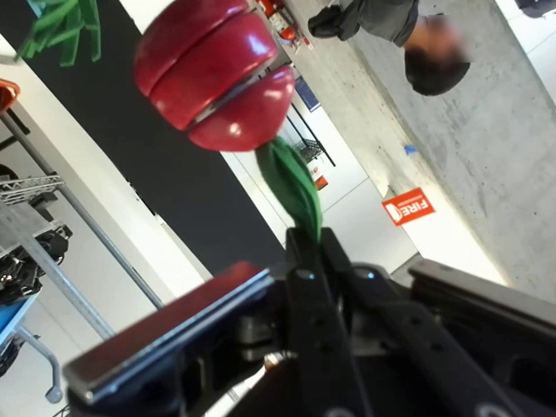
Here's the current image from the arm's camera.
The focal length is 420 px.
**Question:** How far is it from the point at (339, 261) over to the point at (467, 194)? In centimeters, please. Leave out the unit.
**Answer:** 219.9

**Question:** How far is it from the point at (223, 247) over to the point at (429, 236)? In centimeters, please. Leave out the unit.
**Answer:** 240.9

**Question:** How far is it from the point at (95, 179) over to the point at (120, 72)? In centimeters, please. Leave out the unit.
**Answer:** 171.3

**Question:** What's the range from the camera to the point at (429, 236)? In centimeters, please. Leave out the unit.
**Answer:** 256.0

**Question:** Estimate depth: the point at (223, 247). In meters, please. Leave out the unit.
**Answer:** 0.340

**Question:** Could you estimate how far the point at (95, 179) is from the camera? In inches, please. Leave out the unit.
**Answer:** 73.4

